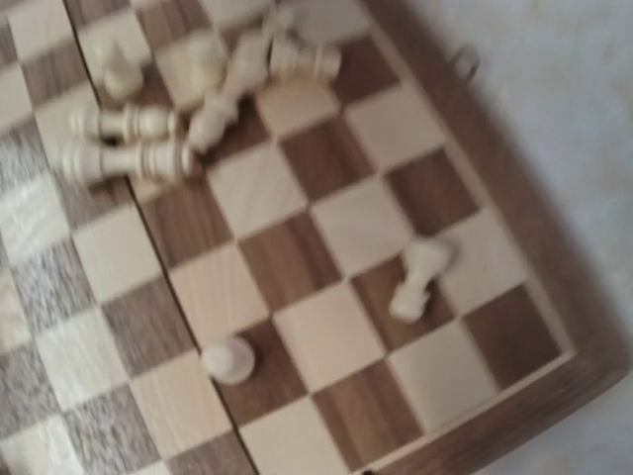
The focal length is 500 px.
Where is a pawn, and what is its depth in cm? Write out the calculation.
Pixel: (122, 74)
Opposite edges: (102, 80), (129, 62)
Size in the image = sqrt((129 - 102)**2 + (80 - 62)**2) = 32 px
Physical size ~ 1.3 cm
Depth = focal length * physical size / size in the image = 500 * 1.3 / 32 = 20.3 cm
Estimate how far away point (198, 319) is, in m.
0.18
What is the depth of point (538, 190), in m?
0.19
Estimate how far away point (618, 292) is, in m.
0.20
